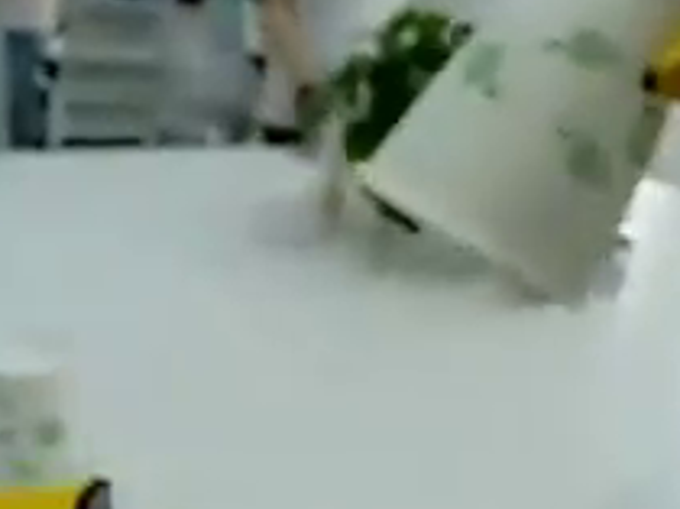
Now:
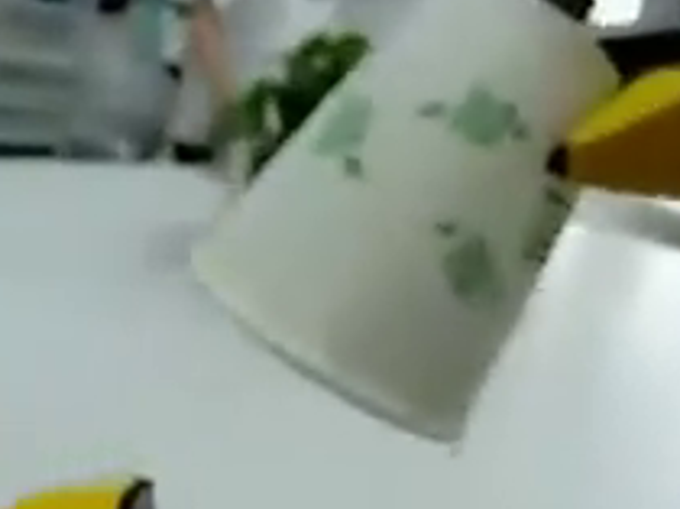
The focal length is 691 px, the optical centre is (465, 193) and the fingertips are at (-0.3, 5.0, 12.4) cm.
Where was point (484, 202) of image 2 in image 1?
[596, 112]
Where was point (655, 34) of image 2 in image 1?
out of view
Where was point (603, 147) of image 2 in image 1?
out of view
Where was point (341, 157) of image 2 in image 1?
[482, 84]
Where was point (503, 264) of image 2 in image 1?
[613, 161]
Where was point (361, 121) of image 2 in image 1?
[495, 54]
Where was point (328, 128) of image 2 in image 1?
[470, 62]
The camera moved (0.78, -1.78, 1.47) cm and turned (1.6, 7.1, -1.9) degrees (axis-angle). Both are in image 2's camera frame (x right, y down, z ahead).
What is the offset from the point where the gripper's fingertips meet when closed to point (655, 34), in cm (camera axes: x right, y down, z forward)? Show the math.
Match in image 1: out of view, so can't triangulate
Depth by eye ≈ 22.5 cm
Right of the camera ≈ 6.5 cm
Down from the camera ≈ -5.4 cm
From the fingertips = (right, down, depth) − fingertips = (6.5, -5.4, 22.5) − (-0.3, 5.0, 12.4) = (6.8, -10.4, 10.1) cm
Would the fingertips close on that exact spot? no
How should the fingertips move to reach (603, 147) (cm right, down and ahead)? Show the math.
Match in image 1: out of view, so can't triangulate
Depth by eye ≈ 13.4 cm
Right of the camera = (x − centre x) × depth / focal length = (603 − 465) × 13.4 / 691 = 2.7 cm
Down from the camera = (y − centre y) × depth / focal length = (147 − 193) × 13.4 / 691 = -0.9 cm
From the fingertips = (right, down, depth) − fingertips = (2.7, -0.9, 13.4) − (-0.3, 5.0, 12.4) = (3.0, -5.9, 1.0) cm
Would the fingertips close on that exact spot? no
